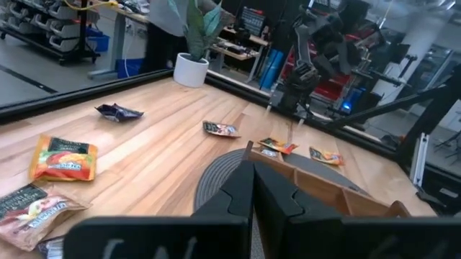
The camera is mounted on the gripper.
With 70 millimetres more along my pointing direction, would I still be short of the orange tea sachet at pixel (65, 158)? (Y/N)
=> Y
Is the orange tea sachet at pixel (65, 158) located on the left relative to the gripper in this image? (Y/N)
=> Y
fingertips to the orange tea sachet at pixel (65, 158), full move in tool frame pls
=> left 218 millimetres; down 74 millimetres; forward 160 millimetres
